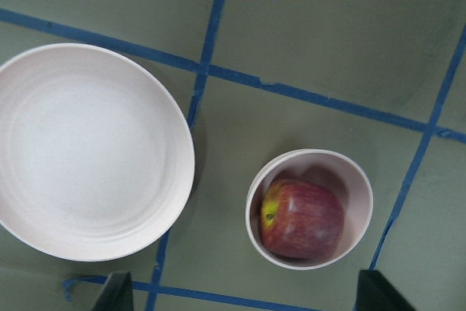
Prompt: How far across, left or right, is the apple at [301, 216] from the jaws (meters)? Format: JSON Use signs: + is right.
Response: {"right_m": 0.060}

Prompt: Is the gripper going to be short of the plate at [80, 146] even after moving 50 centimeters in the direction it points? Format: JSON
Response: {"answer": false}

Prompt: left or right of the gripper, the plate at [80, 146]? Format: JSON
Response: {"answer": "left"}

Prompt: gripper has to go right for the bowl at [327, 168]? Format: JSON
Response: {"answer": true}

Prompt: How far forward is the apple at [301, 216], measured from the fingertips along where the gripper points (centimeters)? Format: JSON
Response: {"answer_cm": 17.3}

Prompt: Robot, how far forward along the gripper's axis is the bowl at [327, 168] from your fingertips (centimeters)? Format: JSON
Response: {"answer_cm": 21.6}

